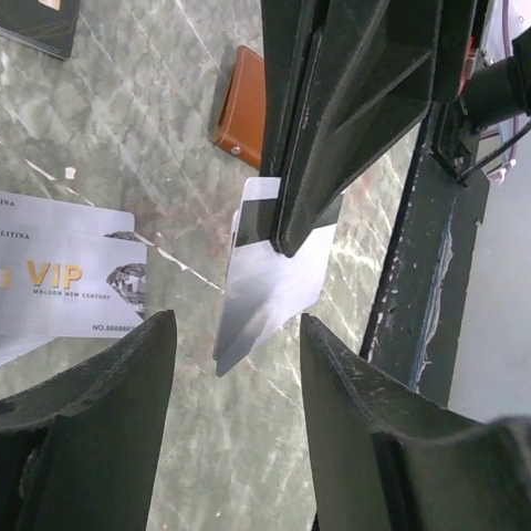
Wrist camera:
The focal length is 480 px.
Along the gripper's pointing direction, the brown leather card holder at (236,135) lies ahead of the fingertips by 19.2 cm.
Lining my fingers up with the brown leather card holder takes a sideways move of 1.0 cm left.
